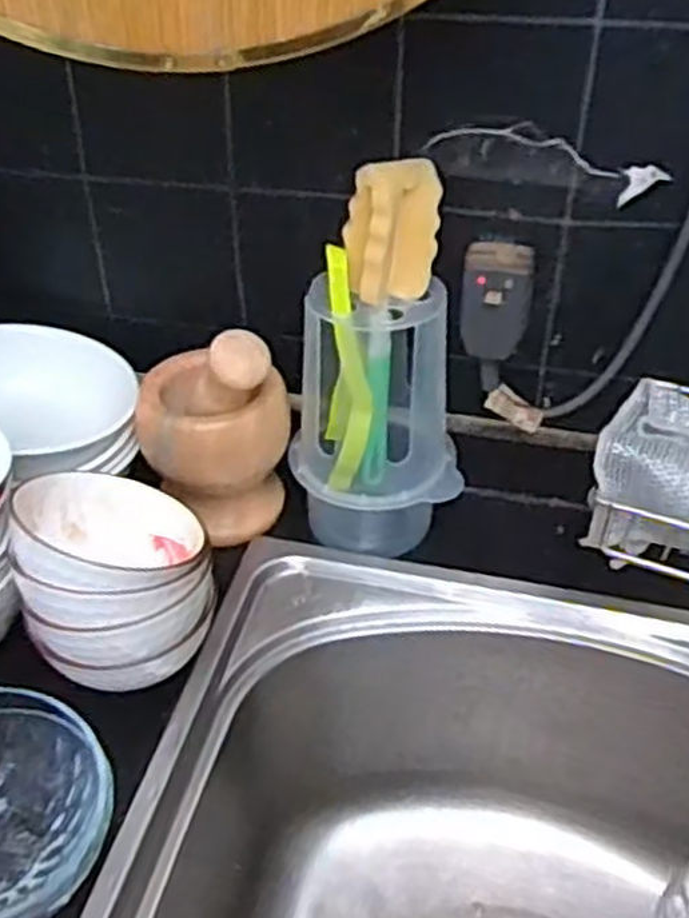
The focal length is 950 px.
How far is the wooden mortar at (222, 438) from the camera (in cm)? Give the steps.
Edge pixels: (222, 332), (220, 548)
Actual span ≈ 15.1 cm
Span in the image = √((222 - 220)² + (548 - 332)²) = 216 px
Distance from the camera = focal length × actual span / span in the image = 950 × 15.1 / 216 = 66.4 cm
